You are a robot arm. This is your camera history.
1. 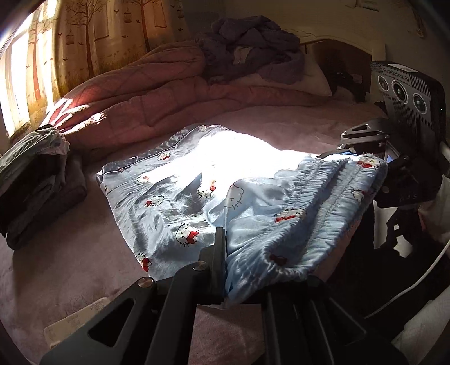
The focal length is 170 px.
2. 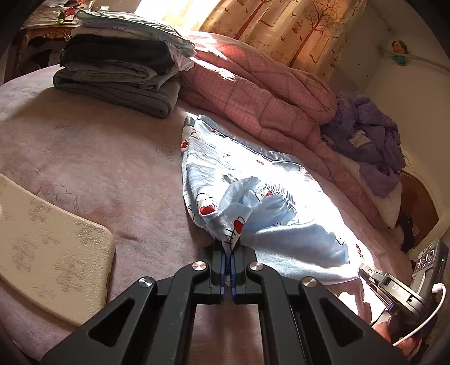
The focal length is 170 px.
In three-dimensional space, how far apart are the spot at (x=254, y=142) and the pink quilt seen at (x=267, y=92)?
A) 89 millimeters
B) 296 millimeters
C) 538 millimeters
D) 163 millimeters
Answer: D) 163 millimeters
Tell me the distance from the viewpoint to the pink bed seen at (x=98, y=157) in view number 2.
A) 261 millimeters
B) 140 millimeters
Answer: B) 140 millimeters
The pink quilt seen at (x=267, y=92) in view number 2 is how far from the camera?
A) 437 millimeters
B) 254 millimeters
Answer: A) 437 millimeters
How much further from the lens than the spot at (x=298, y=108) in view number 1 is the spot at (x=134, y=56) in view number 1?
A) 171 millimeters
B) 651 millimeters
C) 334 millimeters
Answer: C) 334 millimeters
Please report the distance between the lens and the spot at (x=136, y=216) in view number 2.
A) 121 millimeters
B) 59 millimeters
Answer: A) 121 millimeters
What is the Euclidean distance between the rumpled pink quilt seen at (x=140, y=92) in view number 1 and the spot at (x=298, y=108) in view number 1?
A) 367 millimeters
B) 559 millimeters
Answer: B) 559 millimeters
